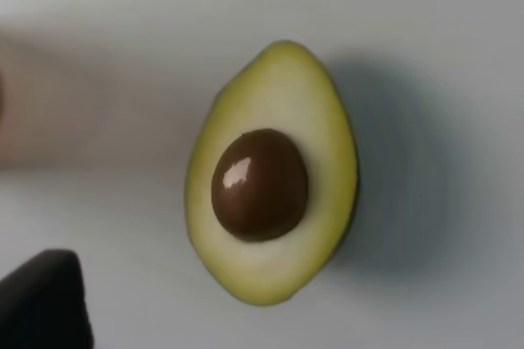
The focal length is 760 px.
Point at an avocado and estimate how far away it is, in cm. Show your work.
Location: (271, 178)
Endpoints: (223, 286), (325, 69)
Apparent size = sqrt((325 - 223)^2 + (286 - 69)^2) = 240 px
Real size ≈ 8.5 cm
Distance from the camera = focal length * real size / apparent size = 760 * 8.5 / 240 = 26.9 cm
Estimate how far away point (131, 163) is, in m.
0.32
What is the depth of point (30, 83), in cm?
32.1
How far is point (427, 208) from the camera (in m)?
0.30
